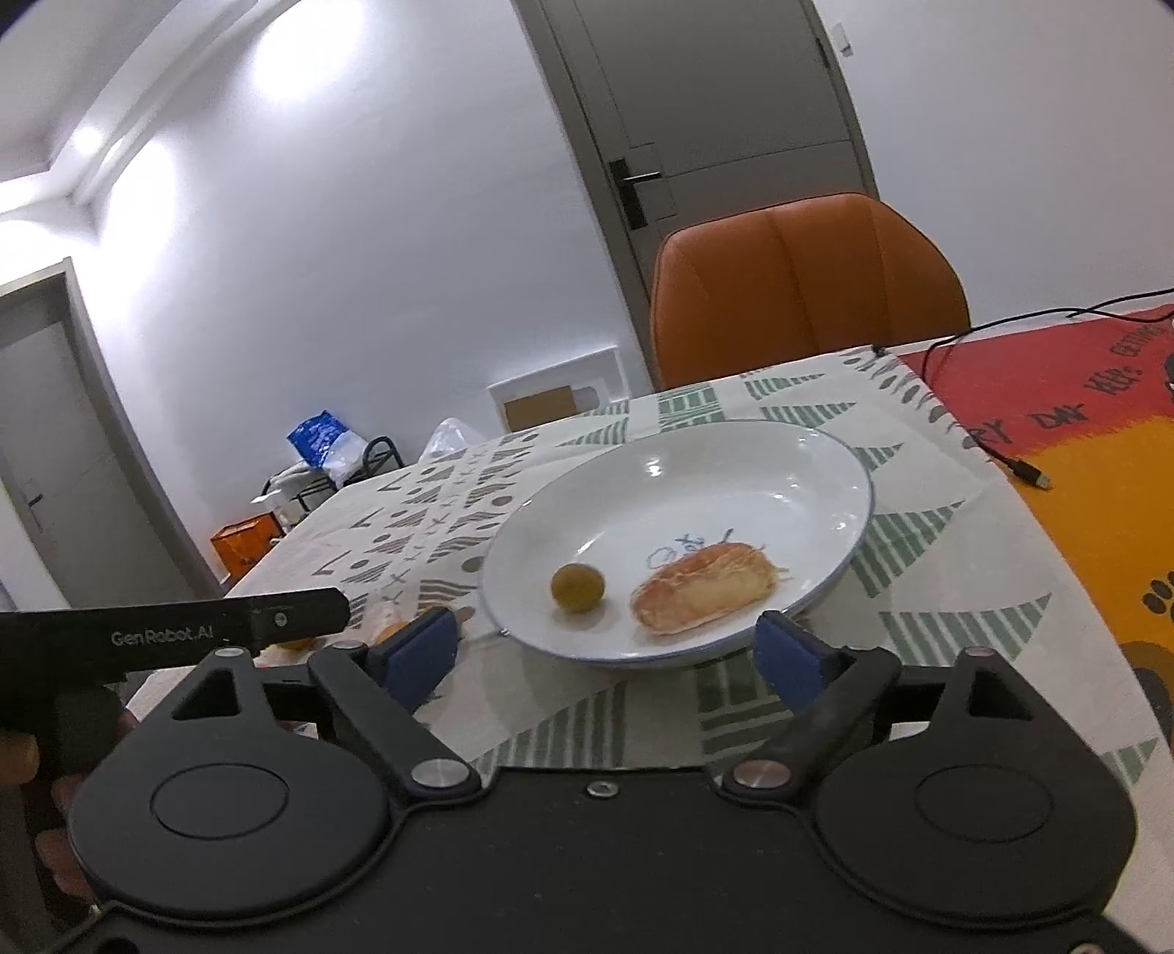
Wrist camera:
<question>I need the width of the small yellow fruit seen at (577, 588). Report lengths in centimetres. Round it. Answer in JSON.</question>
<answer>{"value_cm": 3}</answer>
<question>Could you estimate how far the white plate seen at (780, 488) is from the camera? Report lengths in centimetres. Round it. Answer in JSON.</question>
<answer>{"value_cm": 31}</answer>
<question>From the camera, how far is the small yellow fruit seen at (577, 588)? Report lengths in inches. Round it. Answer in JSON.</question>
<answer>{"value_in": 11}</answer>
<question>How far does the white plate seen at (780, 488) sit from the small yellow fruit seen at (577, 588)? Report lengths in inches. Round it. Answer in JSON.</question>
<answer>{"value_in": 5}</answer>
